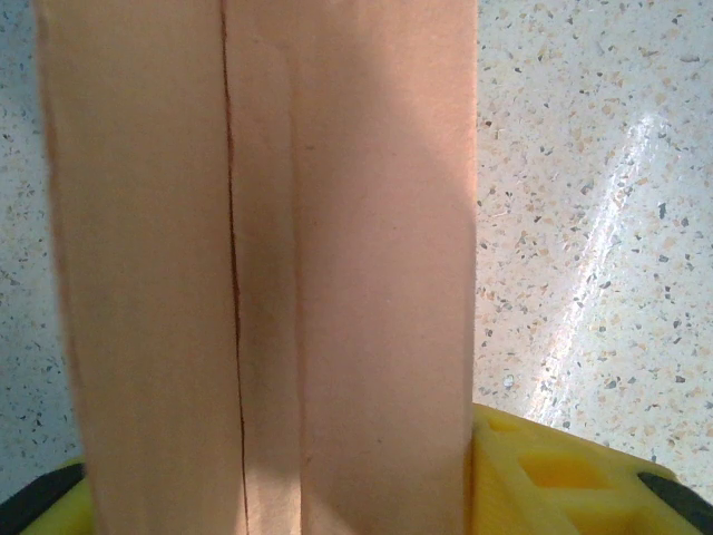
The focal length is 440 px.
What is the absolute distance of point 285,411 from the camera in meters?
0.07

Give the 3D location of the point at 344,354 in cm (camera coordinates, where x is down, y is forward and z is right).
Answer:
(1.4, 6.8, -0.2)

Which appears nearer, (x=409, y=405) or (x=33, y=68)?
(x=409, y=405)

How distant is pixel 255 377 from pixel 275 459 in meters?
0.01

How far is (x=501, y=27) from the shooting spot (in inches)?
6.32

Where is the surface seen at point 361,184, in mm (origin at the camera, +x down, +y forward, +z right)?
(-12, 65, 1)

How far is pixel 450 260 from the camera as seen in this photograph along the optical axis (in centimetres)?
6.6

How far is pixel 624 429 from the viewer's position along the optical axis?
167mm

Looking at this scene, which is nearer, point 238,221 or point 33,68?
point 238,221

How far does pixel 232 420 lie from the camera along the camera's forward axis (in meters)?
0.07

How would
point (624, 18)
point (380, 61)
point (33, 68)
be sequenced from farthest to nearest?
1. point (33, 68)
2. point (624, 18)
3. point (380, 61)

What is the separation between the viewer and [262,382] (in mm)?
69

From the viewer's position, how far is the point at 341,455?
0.231ft

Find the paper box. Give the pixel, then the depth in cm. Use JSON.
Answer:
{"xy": [267, 268], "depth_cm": 6.7}

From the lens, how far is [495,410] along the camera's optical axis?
0.08 meters

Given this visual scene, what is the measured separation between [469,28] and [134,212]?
0.177ft

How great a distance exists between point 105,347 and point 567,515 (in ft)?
0.20

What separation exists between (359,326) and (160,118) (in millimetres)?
39
